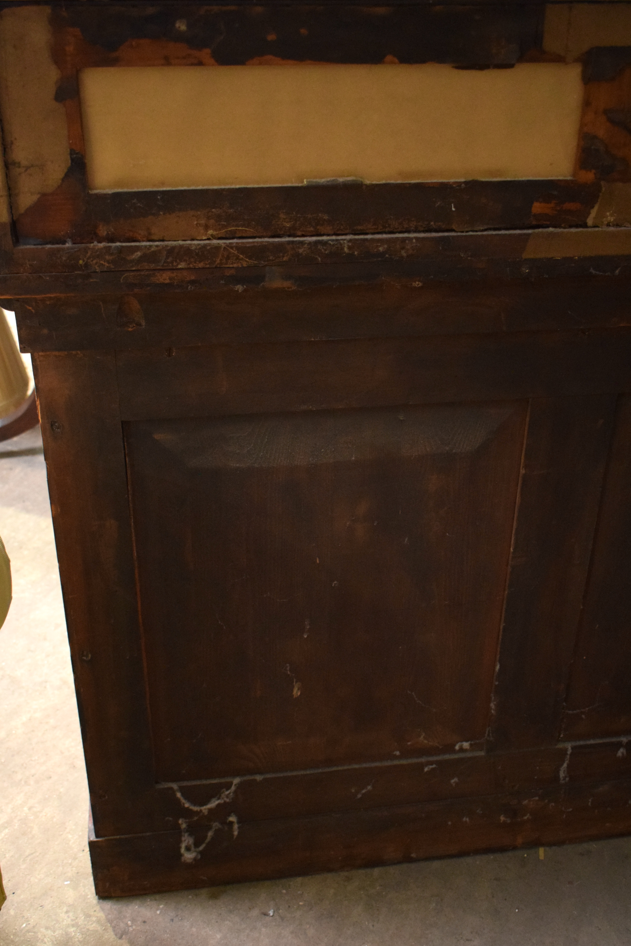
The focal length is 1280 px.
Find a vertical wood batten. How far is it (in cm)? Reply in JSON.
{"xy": [97, 579], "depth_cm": 170.4}
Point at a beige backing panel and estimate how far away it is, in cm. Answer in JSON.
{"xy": [325, 123], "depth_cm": 148.5}
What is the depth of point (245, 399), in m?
1.629
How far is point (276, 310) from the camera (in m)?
1.580
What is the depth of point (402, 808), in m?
1.959
